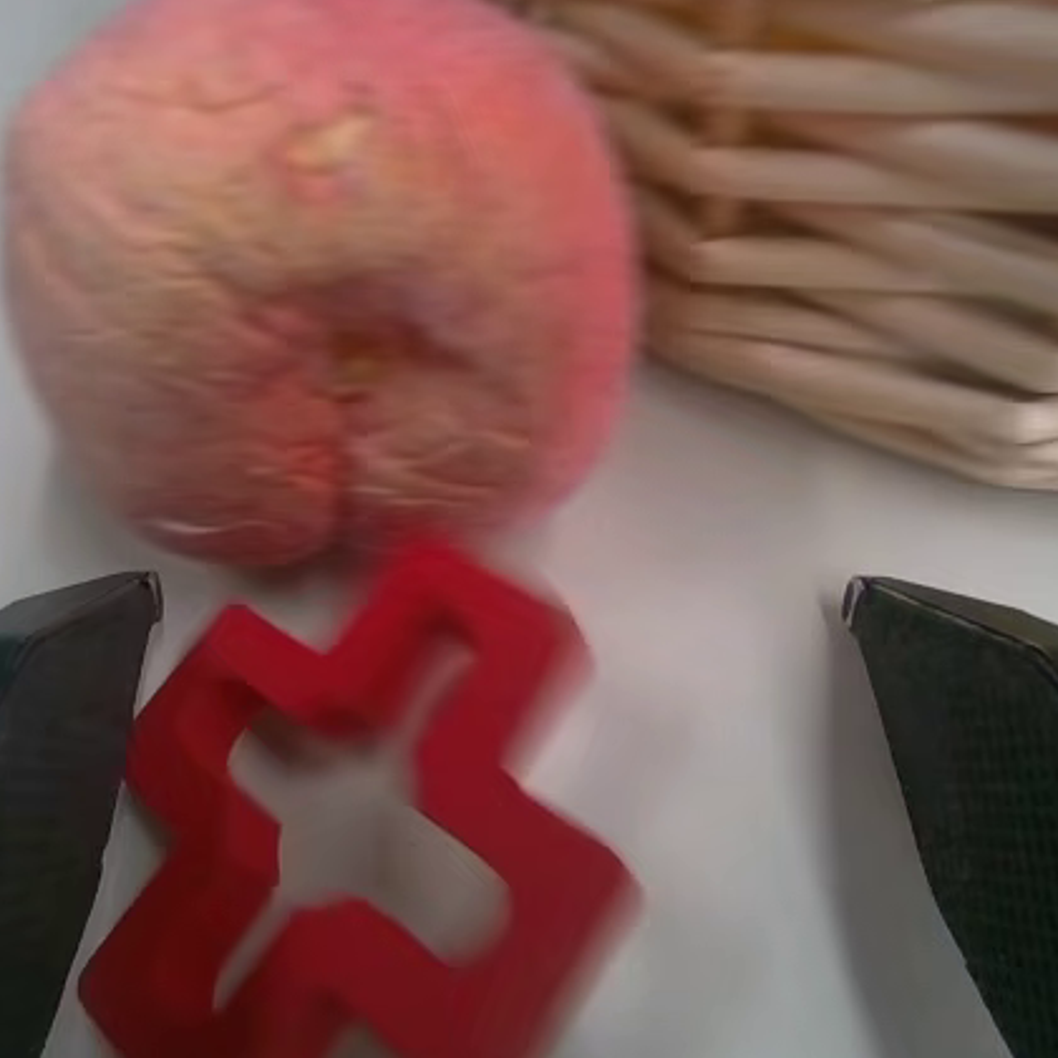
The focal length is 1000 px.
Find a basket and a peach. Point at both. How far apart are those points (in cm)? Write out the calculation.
Basket: pixel (938, 157), depth ~ 9.0 cm
Peach: pixel (323, 290), depth ~ 7.9 cm
Difference across the image ~ 5.7 cm
Depth difference = 9.0 - 7.9 = 1.1 cm
Distance = sqrt(difference across the image**2 + depth difference**2) = sqrt(5.7**2 + 1.1**2) = 5.8 cm
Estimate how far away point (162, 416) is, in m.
0.086
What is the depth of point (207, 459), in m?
0.089
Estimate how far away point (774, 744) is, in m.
0.101
